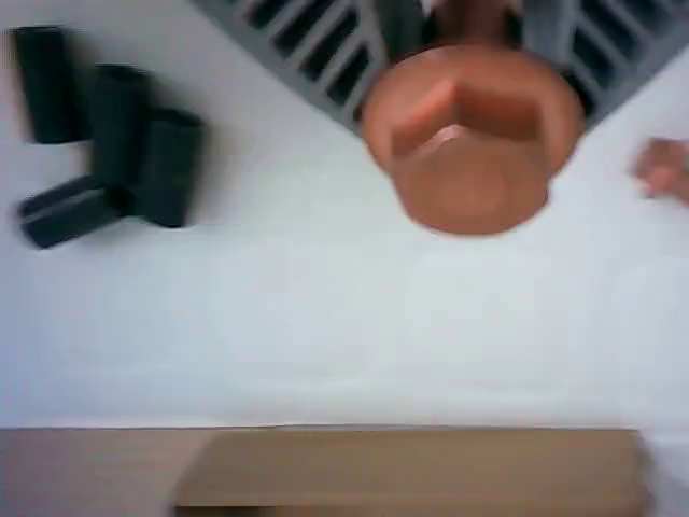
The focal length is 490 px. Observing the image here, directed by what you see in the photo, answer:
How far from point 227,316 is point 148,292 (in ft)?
0.16

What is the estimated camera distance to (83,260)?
28.4 cm

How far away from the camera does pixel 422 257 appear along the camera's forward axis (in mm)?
311

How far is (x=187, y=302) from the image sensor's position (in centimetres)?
28.8

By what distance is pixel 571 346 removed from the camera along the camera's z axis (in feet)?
1.03

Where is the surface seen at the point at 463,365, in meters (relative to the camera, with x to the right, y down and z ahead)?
(0.081, 0.070, 0.304)

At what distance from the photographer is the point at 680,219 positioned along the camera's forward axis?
30.8cm

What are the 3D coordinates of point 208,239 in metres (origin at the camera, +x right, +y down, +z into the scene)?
(-0.076, -0.008, 0.300)

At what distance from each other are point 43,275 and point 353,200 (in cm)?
18.5

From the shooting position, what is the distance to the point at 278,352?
0.948 ft

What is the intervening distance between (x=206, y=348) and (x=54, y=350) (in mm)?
80

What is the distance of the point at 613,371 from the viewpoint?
31.6 cm

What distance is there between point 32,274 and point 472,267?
0.850ft

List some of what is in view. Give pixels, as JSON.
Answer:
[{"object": "bolt", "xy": [468, 140]}]

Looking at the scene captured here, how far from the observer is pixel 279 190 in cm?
30.7
